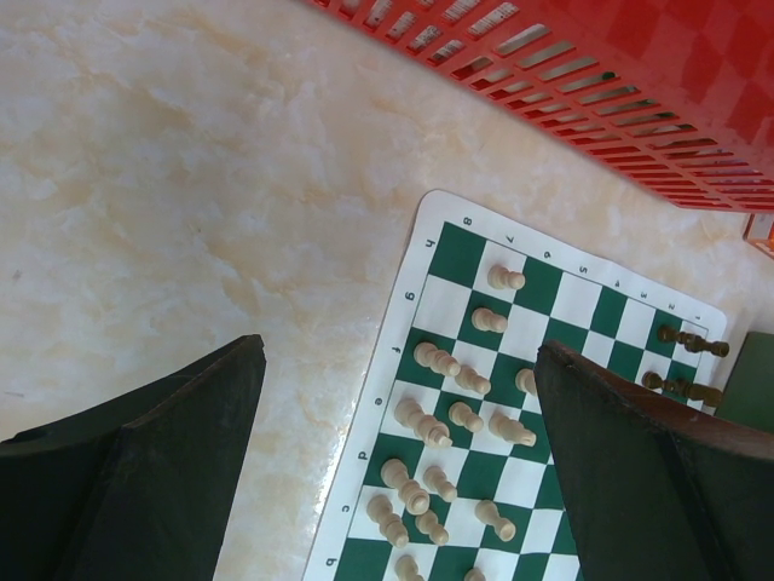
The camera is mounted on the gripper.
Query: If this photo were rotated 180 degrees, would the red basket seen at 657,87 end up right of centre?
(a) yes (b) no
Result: b
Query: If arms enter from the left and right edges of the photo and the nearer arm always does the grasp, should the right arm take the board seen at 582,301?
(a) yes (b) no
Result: a
